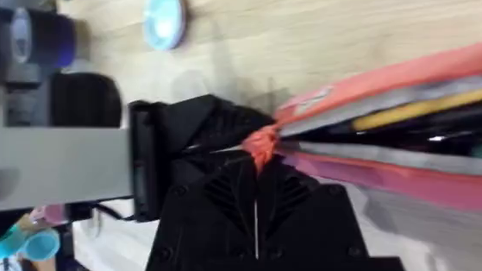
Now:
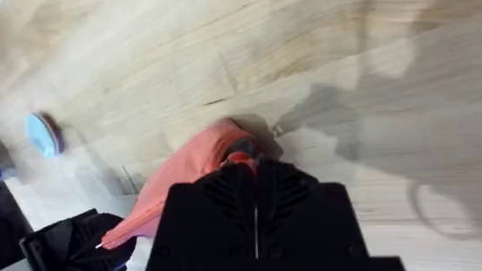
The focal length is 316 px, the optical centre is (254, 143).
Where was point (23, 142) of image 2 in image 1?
[123, 30]
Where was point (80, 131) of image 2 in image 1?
[222, 22]
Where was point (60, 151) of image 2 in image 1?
[176, 46]
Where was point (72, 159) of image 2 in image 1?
[185, 59]
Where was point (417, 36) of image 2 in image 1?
out of view
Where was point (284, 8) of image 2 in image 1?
out of view
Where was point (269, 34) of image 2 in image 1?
out of view
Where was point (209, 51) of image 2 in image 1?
out of view
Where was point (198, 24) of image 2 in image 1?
out of view
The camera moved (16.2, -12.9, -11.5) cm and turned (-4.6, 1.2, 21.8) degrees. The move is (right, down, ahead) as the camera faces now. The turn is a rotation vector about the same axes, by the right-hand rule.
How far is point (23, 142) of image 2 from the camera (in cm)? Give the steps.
Match in image 1: (123, 30)
Lens distortion: small
With the camera's turn undone = (123, 30) rotated by (4.6, -1.2, -21.8) degrees = (73, 61)
Disparity in y = 61 - 142 = -81 px
Pixels from centre = 61 - 143 = -82 px
Depth = (focal length * move down - pixels from centre * move ahead) / disparity = (316 * (-12.9) - (-82) * (-11.5)) / (-81) = (-4076.4 - 943) / (-81) = -5019.4 / (-81) = 62.0 cm
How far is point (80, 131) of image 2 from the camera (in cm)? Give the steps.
Match in image 1: (222, 22)
Lens distortion: small
With the camera's turn undone = (222, 22) rotated by (4.6, -1.2, -21.8) degrees = (165, 15)
Disparity in y = 15 - 131 = -116 px
Pixels from centre = 15 - 143 = -128 px
Depth = (focal length * move down - pixels from centre * move ahead) / disparity = (316 * (-12.9) - (-128) * (-11.5)) / (-116) = (-4076.4 - 1472) / (-116) = -5548.4 / (-116) = 47.8 cm
